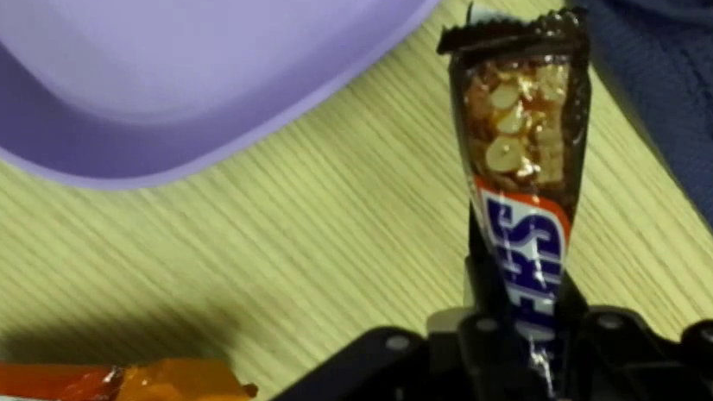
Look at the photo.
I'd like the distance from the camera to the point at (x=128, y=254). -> From where the picture was taken, the point at (x=128, y=254) is about 241 mm away.
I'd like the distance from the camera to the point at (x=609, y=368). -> From where the picture was taken, the point at (x=609, y=368) is about 108 mm away.
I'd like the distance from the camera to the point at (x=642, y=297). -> From where the picture was taken, the point at (x=642, y=297) is about 235 mm away.
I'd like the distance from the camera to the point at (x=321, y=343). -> From where the picture was taken, the point at (x=321, y=343) is about 246 mm away.
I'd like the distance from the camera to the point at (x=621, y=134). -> From where the picture was taken, the point at (x=621, y=134) is about 221 mm away.
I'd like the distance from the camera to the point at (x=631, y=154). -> From where the picture was taken, the point at (x=631, y=154) is about 223 mm away.
